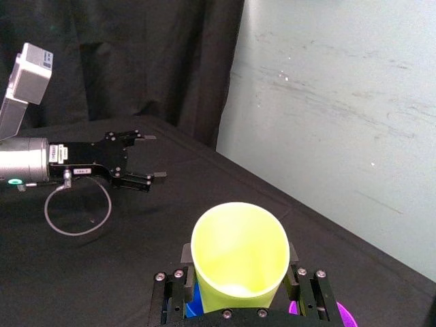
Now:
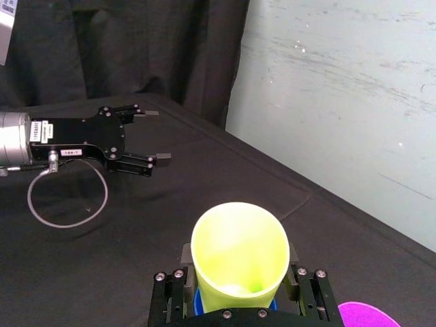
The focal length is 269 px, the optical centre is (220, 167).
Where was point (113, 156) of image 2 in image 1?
[117, 174]
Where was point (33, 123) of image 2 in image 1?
[51, 147]
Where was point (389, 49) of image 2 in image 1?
[359, 81]
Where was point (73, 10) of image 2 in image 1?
[80, 43]
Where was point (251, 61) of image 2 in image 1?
[240, 87]
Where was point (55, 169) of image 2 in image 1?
[69, 185]
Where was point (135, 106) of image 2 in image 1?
[136, 131]
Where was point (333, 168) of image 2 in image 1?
[315, 185]
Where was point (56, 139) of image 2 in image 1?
[70, 160]
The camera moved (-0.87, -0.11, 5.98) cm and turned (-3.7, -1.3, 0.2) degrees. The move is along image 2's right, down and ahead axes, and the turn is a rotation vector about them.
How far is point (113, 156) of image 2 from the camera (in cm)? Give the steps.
Same point in image 1: (117, 174)
Lens distortion: small
Without the rotation = (117, 174) rotated by (3.7, 1.3, -0.2) degrees = (124, 157)
Parallax in x = 124 - 113 = 11 px
Pixels from centre = 124 - 220 = -96 px
Depth = (focal length × move right - pixels from centre × move ahead) / parallax = (269 × (-0.87) - (-96) × 5.98) / 11 = (-234.03 - (-574.08)) / 11 = 340.05 / 11 = 30.9 cm
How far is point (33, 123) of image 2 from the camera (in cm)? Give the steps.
Same point in image 1: (51, 147)
Lens distortion: small
Without the rotation = (51, 147) rotated by (3.7, 1.3, -0.2) degrees = (58, 130)
Parallax in x = 58 - 33 = 25 px
Pixels from centre = 58 - 220 = -162 px
Depth = (focal length × move right - pixels from centre × move ahead) / parallax = (269 × (-0.87) - (-162) × 5.98) / 25 = (-234.03 - (-968.76)) / 25 = 734.73 / 25 = 29.4 cm
